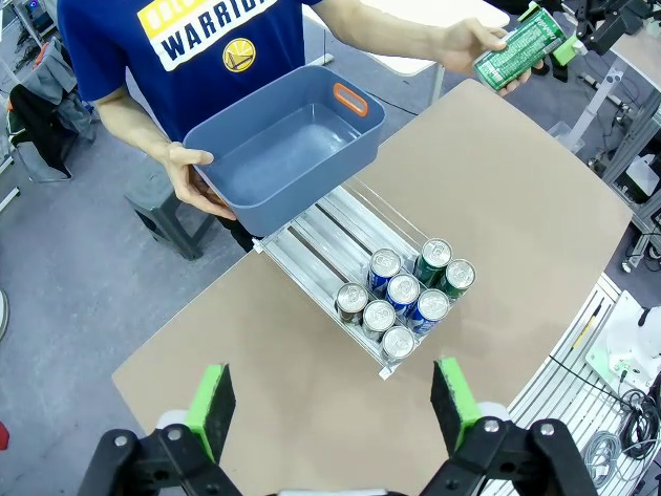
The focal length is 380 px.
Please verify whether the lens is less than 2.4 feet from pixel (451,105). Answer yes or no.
No.

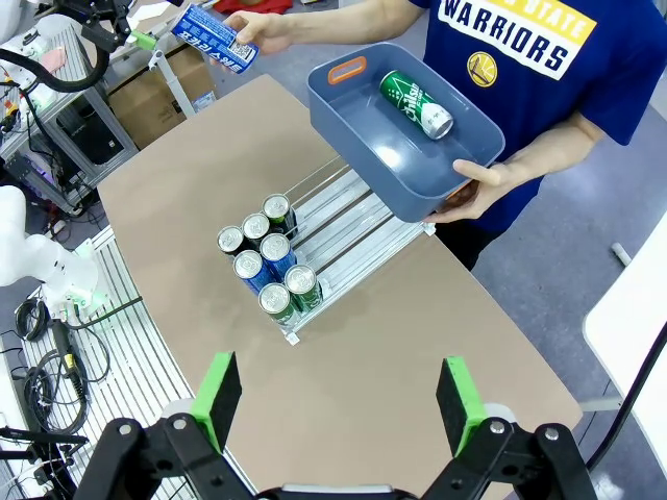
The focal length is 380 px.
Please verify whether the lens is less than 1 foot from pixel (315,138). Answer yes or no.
No.

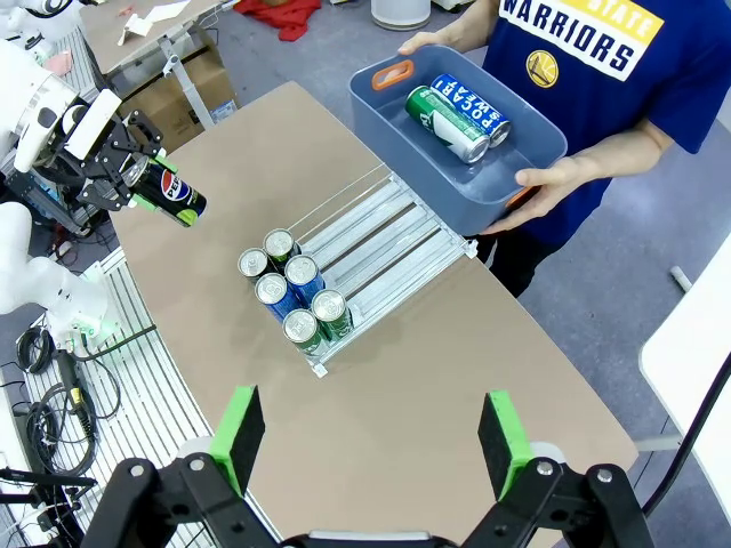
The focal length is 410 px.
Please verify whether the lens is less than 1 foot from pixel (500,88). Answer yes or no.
No.

